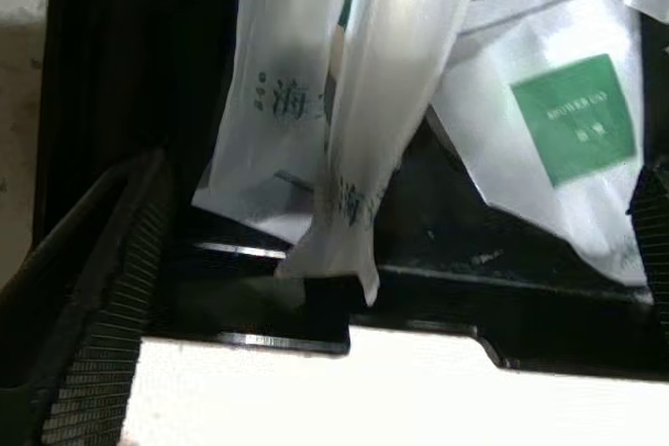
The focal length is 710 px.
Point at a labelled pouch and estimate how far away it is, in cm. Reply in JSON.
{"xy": [536, 102], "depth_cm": 18.4}
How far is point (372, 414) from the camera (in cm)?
25.9
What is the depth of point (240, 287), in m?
0.20
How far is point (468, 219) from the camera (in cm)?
22.5
